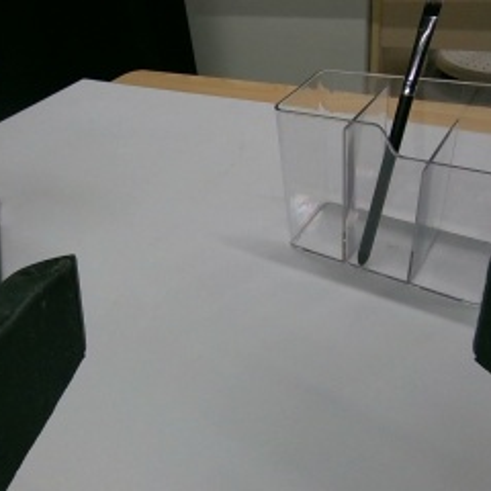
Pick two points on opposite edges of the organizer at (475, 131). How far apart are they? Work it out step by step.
Real size ≈ 11.2 cm
Opposite edges: (365, 268), (424, 80)
Size in pixels = sqrt((424 - 365)^2 + (268 - 80)^2) = 197 px
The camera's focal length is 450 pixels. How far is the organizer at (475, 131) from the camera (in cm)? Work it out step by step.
Distance from the camera = focal length * real size / size in pixels = 450 * 11.2 / 197 = 25.6 cm
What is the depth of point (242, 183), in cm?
37.8
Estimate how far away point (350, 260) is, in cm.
28.1
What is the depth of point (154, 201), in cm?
37.8
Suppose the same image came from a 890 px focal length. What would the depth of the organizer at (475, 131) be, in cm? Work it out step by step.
Distance from the camera = focal length * real size / size in pixels = 890 * 11.2 / 197 = 50.6 cm
